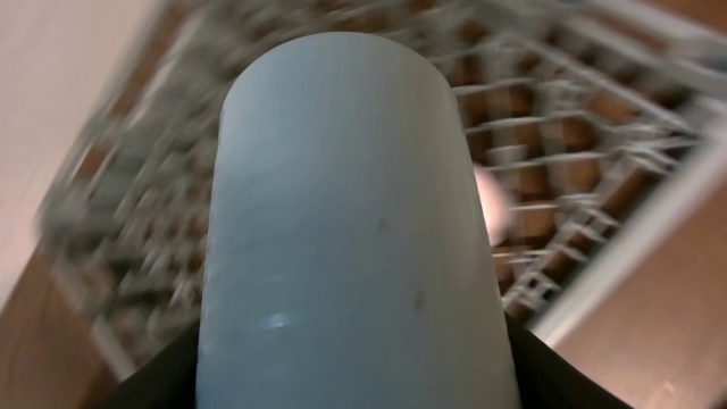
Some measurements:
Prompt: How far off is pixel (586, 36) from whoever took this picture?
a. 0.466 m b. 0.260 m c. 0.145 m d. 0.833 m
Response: b

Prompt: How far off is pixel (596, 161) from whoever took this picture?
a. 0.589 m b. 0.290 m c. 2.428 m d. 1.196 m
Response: b

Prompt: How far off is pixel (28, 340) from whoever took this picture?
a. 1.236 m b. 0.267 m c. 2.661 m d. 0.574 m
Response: d

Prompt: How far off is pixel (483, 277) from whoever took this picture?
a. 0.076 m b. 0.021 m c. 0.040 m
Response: a

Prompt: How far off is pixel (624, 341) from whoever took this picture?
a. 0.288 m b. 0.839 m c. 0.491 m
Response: a

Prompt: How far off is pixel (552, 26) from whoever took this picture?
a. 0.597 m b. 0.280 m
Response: b

